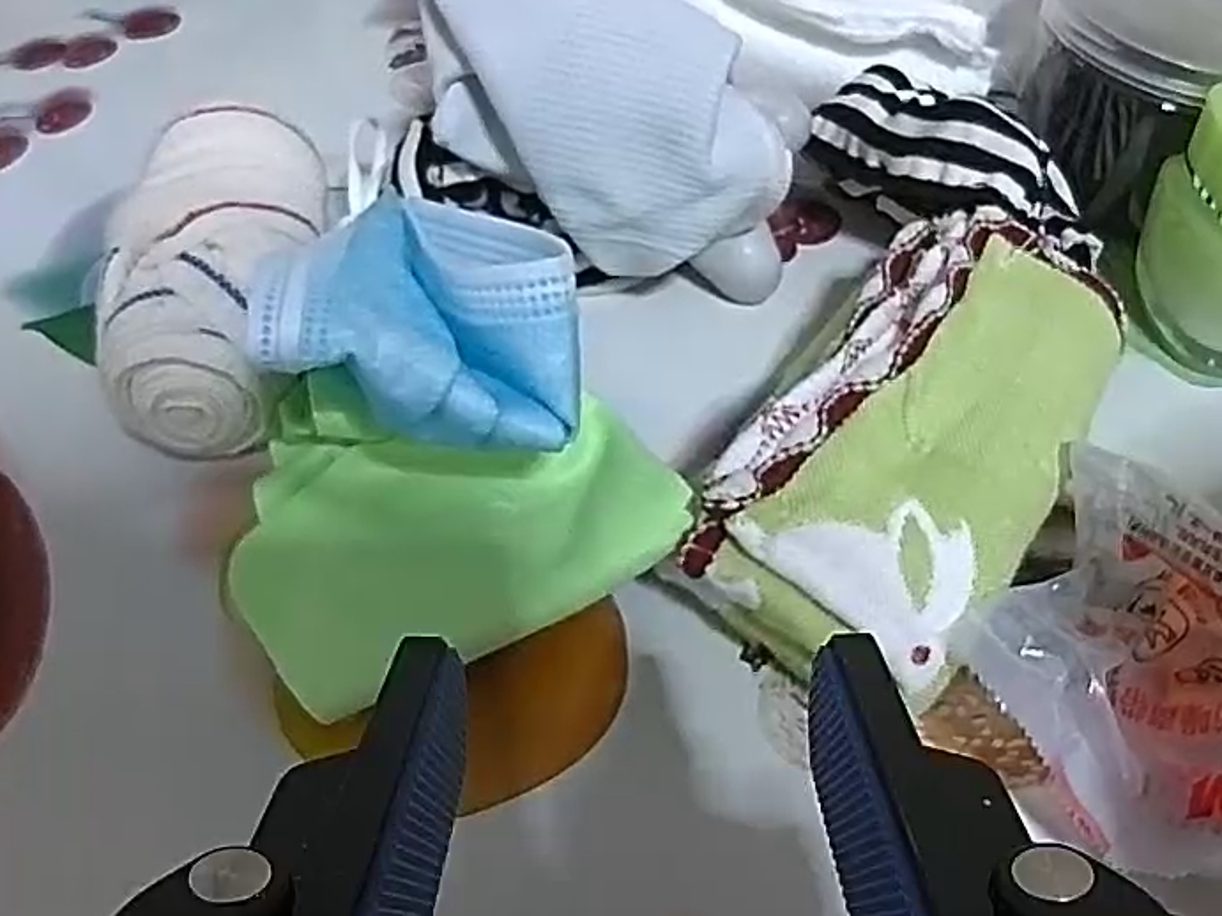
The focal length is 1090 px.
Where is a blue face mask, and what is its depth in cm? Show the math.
Location: (441, 317)
Opposite edges: (259, 274), (580, 364)
Size in the image = sqrt((580 - 259)^2 + (364 - 274)^2) = 333 px
Real size ≈ 5.4 cm
Distance from the camera = focal length * real size / size in the image = 1090 * 5.4 / 333 = 17.7 cm
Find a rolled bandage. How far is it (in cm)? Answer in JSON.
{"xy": [202, 299], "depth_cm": 19.2}
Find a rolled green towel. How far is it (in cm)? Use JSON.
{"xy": [918, 423], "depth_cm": 19.4}
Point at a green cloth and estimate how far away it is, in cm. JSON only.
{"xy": [441, 529], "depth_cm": 19.7}
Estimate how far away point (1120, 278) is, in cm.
27.1
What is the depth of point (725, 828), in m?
0.171
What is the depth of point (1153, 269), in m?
0.250
